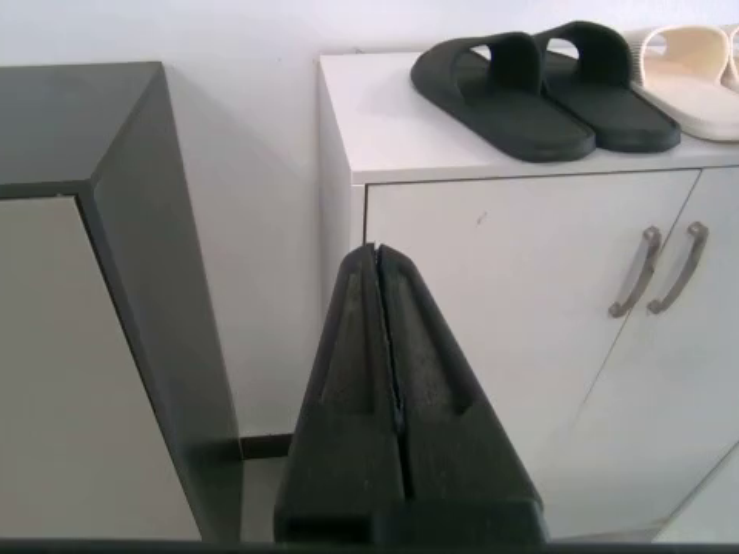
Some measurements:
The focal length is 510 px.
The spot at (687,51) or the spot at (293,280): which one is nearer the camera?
The spot at (687,51)
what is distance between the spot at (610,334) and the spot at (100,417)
46.0 cm
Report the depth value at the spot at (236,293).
69.3 cm
